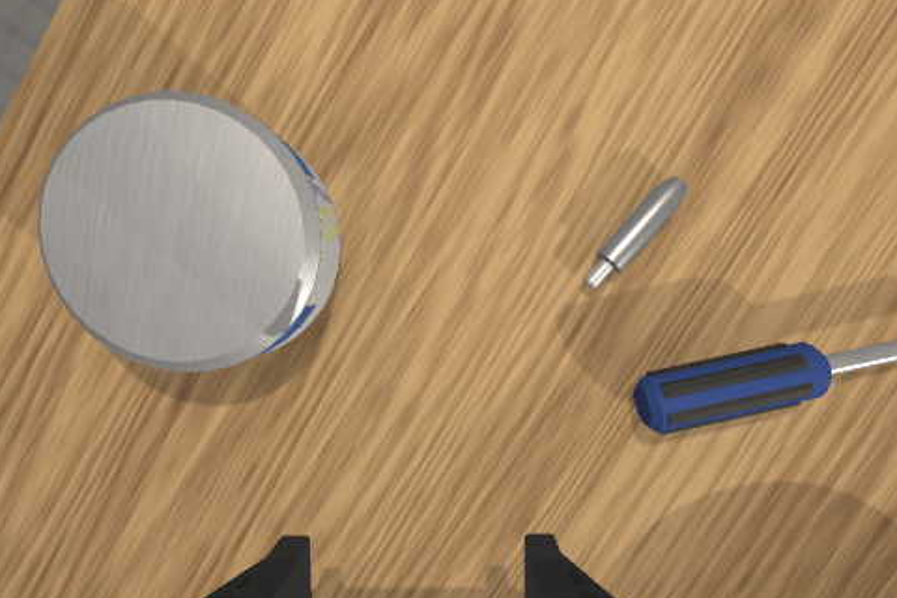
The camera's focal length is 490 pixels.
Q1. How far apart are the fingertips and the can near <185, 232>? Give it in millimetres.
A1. I'd put it at 118 mm.

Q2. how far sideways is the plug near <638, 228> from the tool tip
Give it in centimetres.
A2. Just about 7.4 cm right.

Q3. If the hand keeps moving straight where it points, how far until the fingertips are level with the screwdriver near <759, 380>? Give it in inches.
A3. Still 2.2 in.

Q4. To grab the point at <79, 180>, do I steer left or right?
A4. The answer is left.

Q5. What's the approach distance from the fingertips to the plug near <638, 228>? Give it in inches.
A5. Approx. 2.5 in.

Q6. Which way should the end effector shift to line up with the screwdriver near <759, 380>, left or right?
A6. right

